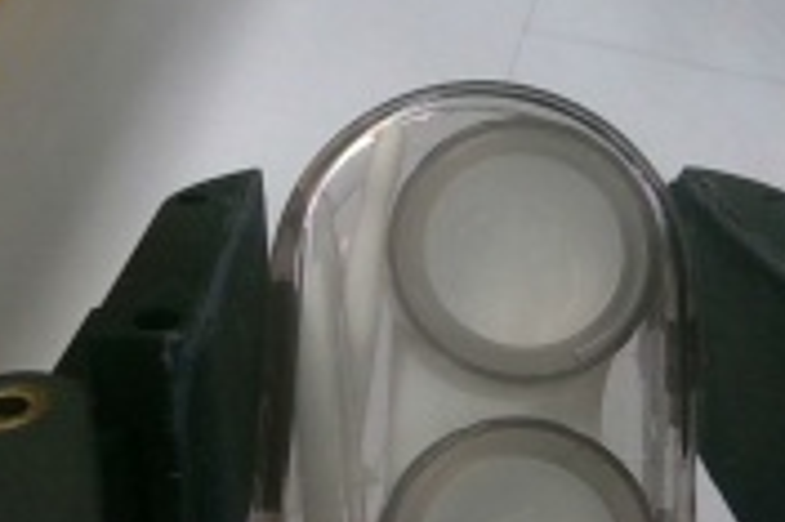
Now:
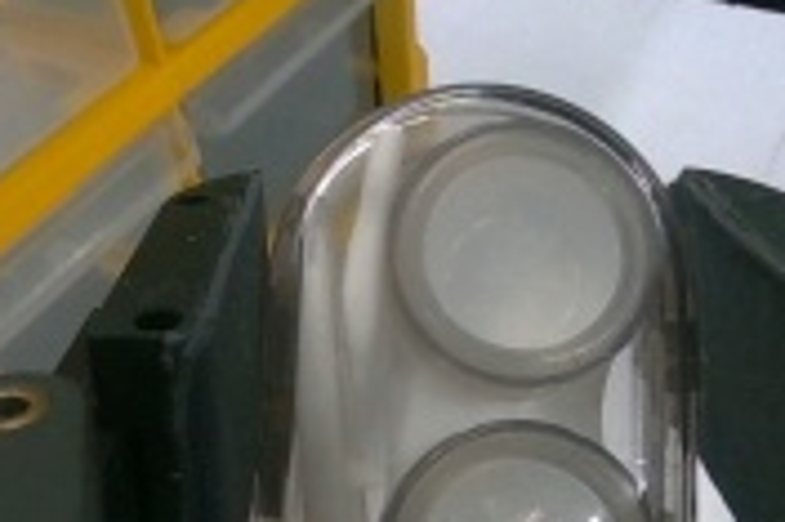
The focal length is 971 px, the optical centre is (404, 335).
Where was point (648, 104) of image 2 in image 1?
out of view
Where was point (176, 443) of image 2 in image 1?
on the gripper
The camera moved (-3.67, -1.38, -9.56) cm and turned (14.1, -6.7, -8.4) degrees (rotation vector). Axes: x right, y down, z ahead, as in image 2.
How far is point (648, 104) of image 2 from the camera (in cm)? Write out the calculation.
Match in image 1: out of view, so can't triangulate
Depth ≈ 45.6 cm
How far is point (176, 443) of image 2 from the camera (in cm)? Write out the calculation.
Match in image 1: it moves with the camera, so can't triangulate
Depth ≈ 7.5 cm
